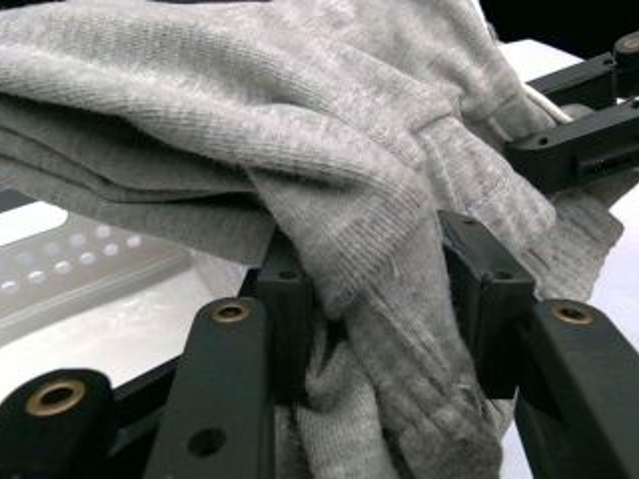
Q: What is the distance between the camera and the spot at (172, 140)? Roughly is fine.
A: 8 cm.
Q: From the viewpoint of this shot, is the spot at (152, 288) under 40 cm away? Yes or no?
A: Yes.
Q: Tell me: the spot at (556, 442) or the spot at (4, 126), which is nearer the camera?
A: The spot at (556, 442).
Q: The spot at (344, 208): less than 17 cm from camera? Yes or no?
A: Yes.
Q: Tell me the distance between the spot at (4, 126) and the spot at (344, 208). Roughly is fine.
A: 8 cm.
